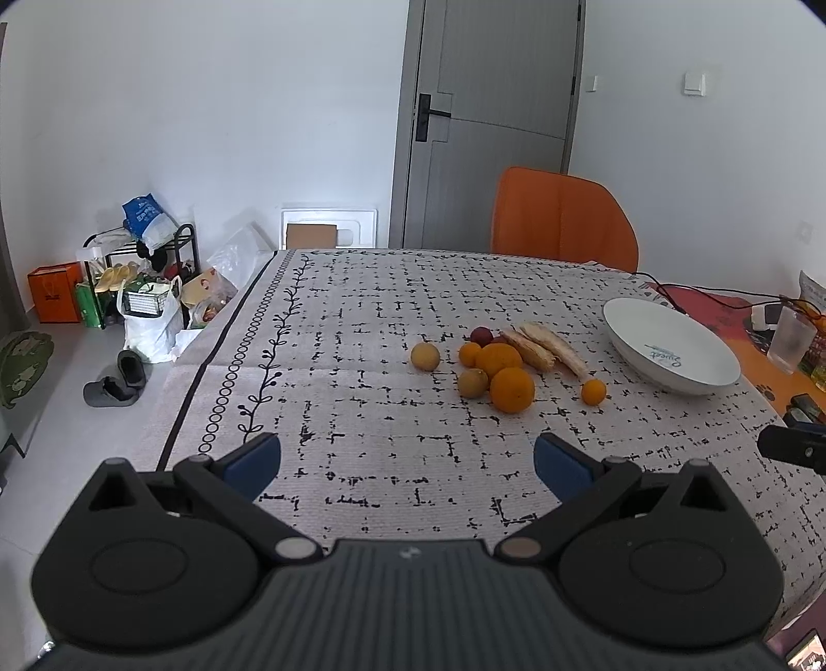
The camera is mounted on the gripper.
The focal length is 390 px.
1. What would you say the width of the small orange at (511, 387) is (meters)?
0.039 meters
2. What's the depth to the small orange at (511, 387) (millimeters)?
310 millimeters
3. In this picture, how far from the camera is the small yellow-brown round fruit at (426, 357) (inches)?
14.0 inches
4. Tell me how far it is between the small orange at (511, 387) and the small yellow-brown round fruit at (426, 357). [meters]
0.087 meters
